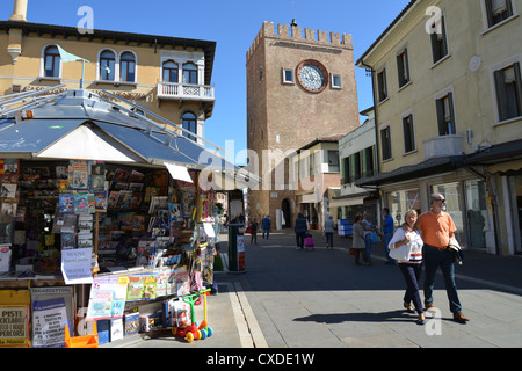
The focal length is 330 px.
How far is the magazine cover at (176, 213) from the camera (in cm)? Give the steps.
Endpoints: (175, 203), (175, 221)
Real size ≈ 33.5 cm
Size in the image = 221 - 203 = 18 px
Depth = focal length × real size / size in the image = 330 × 33.5 / 18 = 614.2 cm
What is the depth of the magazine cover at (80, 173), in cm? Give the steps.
Endpoints: (78, 160), (78, 189)
Real size ≈ 39.6 cm
Size in the image = 189 - 160 = 29 px
Depth = focal length × real size / size in the image = 330 × 39.6 / 29 = 450.6 cm
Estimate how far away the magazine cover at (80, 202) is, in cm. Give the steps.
Endpoints: (81, 191), (81, 213)
Real size ≈ 30.1 cm
Size in the image = 213 - 191 = 22 px
Depth = focal length × real size / size in the image = 330 × 30.1 / 22 = 451.5 cm
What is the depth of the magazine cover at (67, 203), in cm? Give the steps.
Endpoints: (66, 192), (66, 212)
Real size ≈ 27.0 cm
Size in the image = 212 - 192 = 20 px
Depth = focal length × real size / size in the image = 330 × 27.0 / 20 = 445.5 cm
